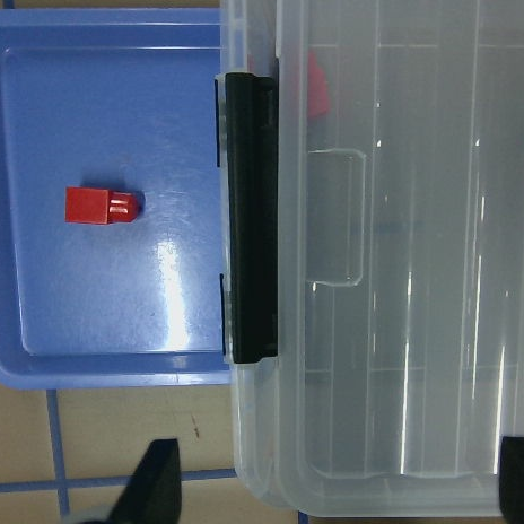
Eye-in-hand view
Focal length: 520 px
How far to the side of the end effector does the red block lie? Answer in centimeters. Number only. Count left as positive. +18.9
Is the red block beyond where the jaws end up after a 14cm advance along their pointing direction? yes
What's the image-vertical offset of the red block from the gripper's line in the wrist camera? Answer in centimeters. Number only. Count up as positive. +6.8
